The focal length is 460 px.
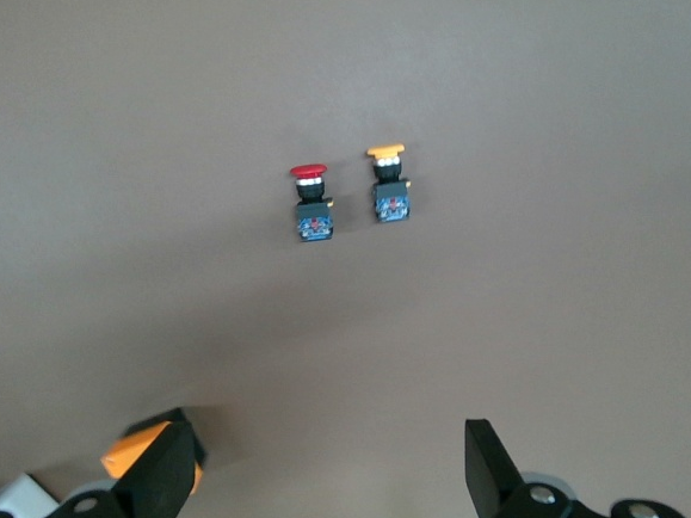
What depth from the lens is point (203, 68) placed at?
1.552 ft

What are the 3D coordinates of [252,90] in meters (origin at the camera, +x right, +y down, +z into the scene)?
(-0.096, -0.174, 0.478)

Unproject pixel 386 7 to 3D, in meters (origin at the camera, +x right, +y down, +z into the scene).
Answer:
(0.041, -0.253, 0.461)

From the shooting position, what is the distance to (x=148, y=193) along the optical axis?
503mm

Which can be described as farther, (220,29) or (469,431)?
(220,29)

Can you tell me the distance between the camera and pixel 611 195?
510mm

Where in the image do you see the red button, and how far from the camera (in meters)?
[309,203], 0.485 meters

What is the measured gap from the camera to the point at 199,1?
1.503ft

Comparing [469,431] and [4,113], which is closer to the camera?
[469,431]

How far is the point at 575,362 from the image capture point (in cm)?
55.7

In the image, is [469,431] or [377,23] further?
[377,23]

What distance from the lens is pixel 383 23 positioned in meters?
0.464

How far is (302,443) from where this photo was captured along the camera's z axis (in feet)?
1.894

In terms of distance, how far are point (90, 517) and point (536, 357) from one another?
0.542 metres

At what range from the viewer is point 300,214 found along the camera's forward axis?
1.581ft

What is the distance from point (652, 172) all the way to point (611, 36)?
15.5 centimetres

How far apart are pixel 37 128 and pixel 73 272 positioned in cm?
15.6

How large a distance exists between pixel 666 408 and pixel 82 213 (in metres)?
0.741
